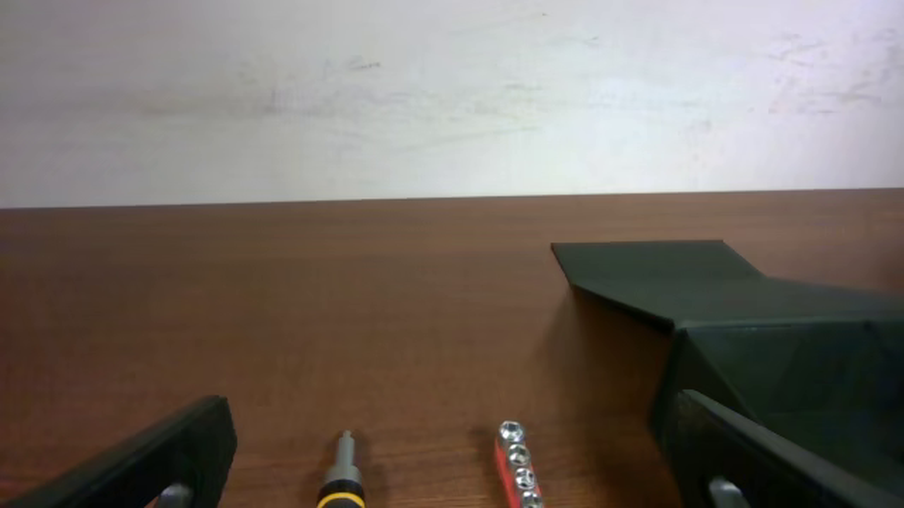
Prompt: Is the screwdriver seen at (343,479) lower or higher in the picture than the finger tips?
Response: lower

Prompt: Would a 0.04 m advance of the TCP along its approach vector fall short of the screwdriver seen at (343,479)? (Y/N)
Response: Y

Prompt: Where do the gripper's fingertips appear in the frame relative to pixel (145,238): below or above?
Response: below

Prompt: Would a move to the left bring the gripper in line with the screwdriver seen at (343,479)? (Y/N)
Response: Y

